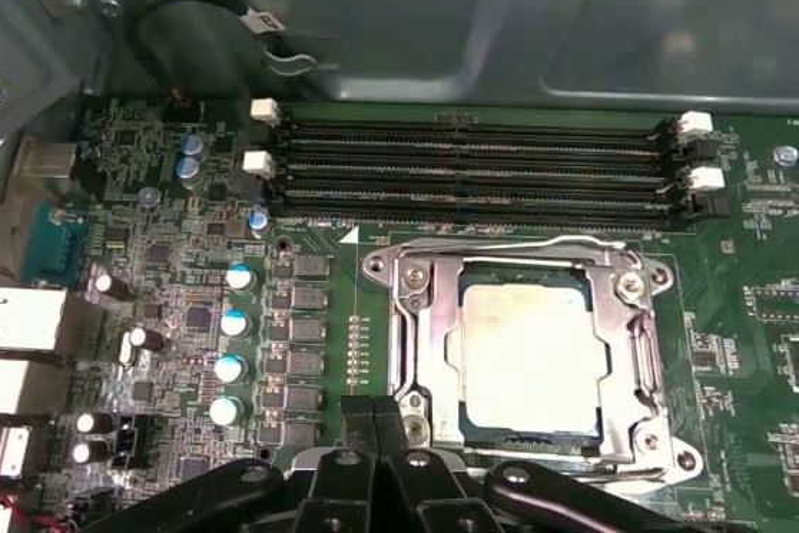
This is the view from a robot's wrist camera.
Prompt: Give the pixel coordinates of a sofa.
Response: This image doesn't seem to have a sofa in it.

Prompt: Estimate the distance between the camera and the cpu at (x=521, y=357). Measure in cm.
Response: ~17.3 cm

